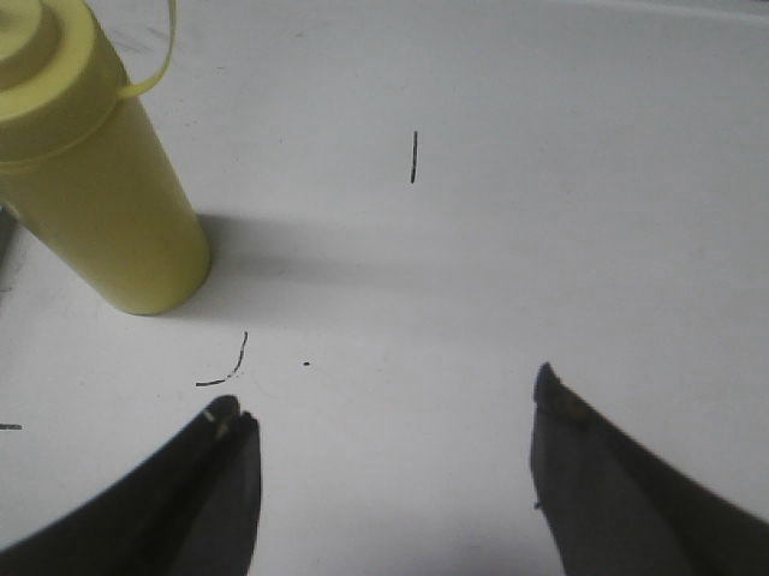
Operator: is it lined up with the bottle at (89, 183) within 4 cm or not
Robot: no
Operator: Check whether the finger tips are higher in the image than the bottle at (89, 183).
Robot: no
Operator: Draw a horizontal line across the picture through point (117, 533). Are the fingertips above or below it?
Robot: above
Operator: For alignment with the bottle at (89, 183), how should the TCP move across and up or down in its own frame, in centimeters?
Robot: 10.5 cm to the left / 2.8 cm up
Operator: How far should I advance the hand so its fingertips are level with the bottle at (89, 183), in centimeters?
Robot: 10.7 cm
